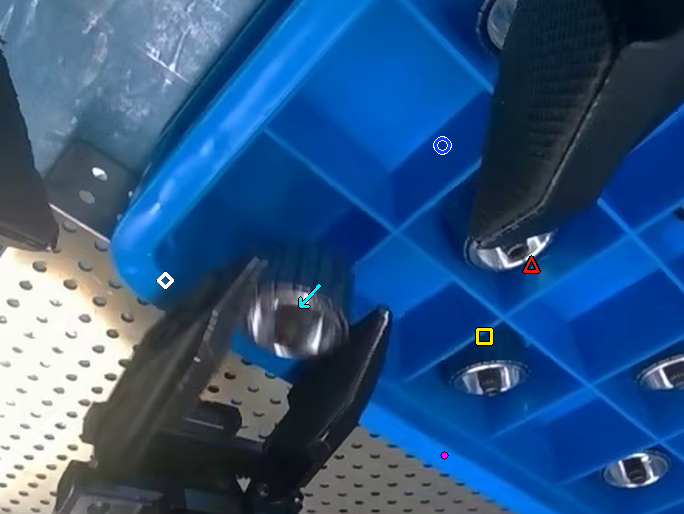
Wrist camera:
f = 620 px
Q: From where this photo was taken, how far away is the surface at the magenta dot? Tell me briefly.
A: Around 25.2 cm.
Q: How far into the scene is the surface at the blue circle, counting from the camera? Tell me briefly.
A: 20.7 cm or so.
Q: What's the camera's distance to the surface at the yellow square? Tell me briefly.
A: Depth: 26.2 cm.
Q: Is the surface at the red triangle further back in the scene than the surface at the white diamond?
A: yes
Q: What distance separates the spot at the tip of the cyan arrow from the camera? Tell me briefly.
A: I'd say 18.7 cm.
